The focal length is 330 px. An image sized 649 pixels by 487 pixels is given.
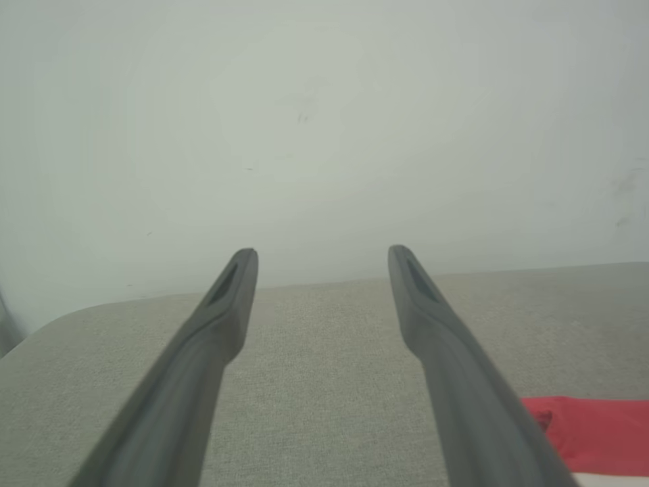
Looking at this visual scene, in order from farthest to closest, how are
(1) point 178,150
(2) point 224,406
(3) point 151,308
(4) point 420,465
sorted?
(1) point 178,150
(3) point 151,308
(2) point 224,406
(4) point 420,465

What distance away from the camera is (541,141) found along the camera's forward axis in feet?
2.147

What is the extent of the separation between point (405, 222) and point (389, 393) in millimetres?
442

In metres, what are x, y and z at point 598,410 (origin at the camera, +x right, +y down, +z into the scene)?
(0.224, 0.137, 0.258)

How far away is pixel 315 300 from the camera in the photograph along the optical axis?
1.577 ft

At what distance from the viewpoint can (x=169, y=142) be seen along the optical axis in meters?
0.606

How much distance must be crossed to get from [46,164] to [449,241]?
803mm

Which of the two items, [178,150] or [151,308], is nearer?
[151,308]

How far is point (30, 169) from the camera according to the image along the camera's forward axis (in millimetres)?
607

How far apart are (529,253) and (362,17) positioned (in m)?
0.618

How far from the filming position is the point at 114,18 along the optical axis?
0.526 metres

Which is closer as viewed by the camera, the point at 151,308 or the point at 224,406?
the point at 224,406

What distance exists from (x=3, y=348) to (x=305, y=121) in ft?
2.593

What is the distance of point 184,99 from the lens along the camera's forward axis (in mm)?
580

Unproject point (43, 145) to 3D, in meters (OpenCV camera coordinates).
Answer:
(-0.504, -0.176, 0.592)

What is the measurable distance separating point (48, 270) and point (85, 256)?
0.089 meters

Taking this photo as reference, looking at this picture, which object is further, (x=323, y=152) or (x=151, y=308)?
(x=323, y=152)

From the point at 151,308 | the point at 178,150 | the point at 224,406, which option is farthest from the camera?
the point at 178,150

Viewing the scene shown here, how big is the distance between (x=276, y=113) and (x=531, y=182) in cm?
54.9

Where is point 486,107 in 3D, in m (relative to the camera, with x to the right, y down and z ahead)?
(0.315, -0.264, 0.621)

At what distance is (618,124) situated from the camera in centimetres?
65.2

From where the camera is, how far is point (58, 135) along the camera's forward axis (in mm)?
587

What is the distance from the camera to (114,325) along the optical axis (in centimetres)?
45.1
